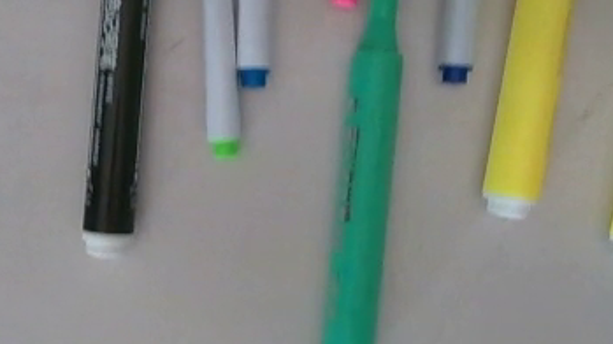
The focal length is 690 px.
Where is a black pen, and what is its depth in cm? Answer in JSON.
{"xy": [120, 51], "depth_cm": 19.8}
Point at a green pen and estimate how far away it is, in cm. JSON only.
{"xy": [362, 174], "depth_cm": 19.7}
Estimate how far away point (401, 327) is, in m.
0.208
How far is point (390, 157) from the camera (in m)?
0.199
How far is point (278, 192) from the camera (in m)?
0.209
